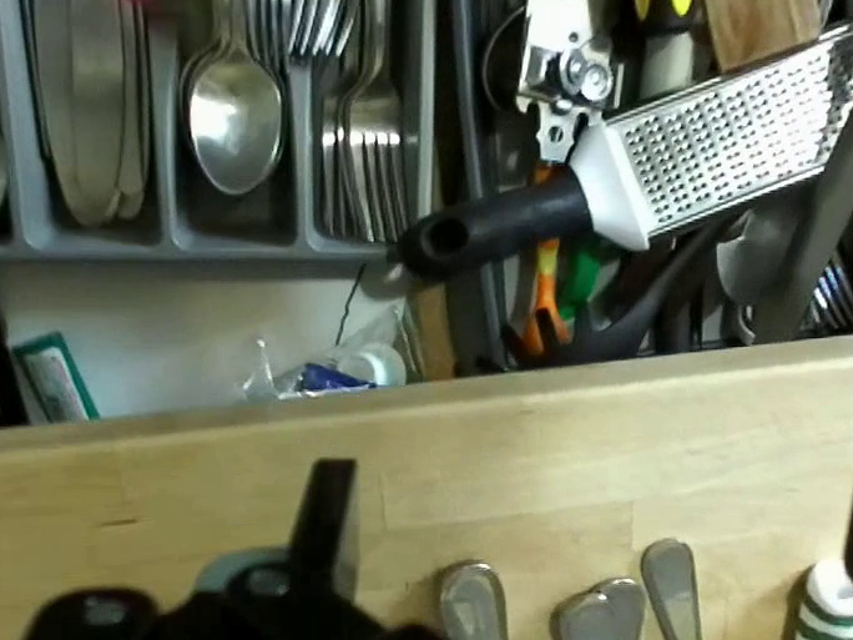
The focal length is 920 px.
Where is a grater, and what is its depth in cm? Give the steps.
Pixel: (722, 144)
Opposite edges: (718, 77), (765, 194)
Apparent size = sqrt((765 - 718)^2 + (194 - 77)^2) = 126 px
Real size ≈ 6.0 cm
Depth = focal length * real size / apparent size = 920 * 6.0 / 126 = 43.8 cm
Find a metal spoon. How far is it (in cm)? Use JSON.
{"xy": [235, 97], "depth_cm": 41.3}
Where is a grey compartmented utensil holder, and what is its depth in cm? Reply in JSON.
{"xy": [196, 225], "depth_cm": 43.5}
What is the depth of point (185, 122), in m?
0.42
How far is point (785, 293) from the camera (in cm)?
45.2
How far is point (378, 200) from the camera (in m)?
0.44
